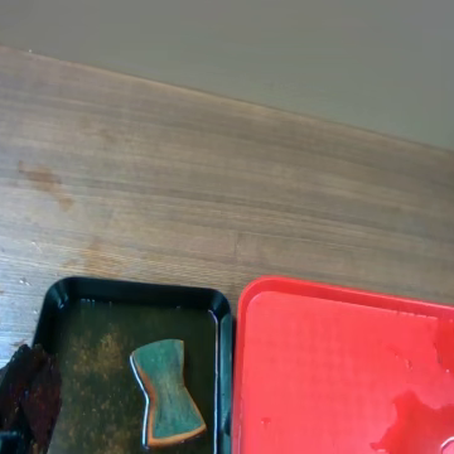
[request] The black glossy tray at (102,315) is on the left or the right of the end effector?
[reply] left
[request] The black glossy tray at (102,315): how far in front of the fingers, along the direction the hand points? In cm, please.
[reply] 27.8
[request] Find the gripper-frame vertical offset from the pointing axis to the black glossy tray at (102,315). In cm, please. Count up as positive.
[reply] -20.3
